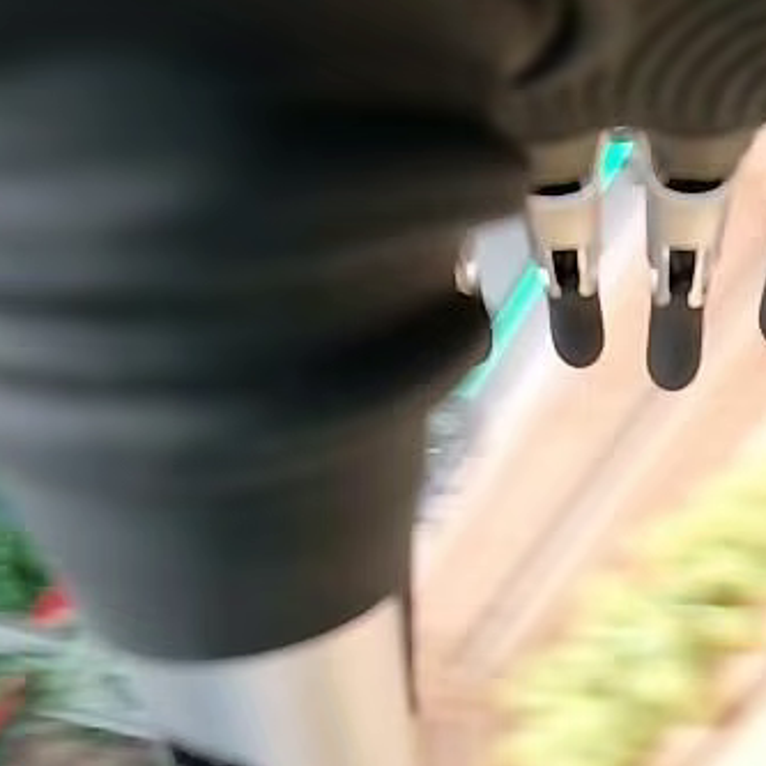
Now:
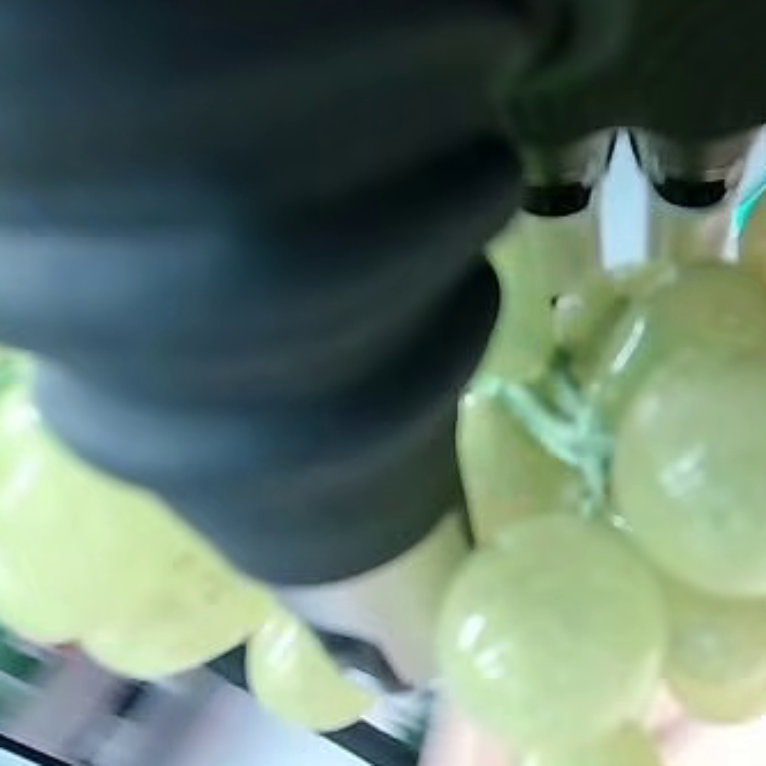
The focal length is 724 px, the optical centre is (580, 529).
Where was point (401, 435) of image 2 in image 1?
on the gripper
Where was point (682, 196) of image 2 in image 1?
on the gripper
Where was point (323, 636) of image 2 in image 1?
on the gripper
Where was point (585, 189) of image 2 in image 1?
on the gripper
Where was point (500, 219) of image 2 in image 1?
on the gripper
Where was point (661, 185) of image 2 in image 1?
on the gripper
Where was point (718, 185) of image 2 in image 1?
on the gripper
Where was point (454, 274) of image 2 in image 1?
on the gripper
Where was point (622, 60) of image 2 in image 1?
on the gripper
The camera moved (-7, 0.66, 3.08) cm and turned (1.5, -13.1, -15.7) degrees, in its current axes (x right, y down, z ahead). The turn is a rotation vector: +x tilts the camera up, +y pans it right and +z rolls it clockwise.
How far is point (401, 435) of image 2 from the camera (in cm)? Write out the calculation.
Same point in image 1: it moves with the camera, so can't triangulate
Depth by eye ≈ 6.5 cm
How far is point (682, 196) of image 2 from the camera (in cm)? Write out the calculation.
Same point in image 1: it moves with the camera, so can't triangulate
Depth by eye ≈ 12.1 cm
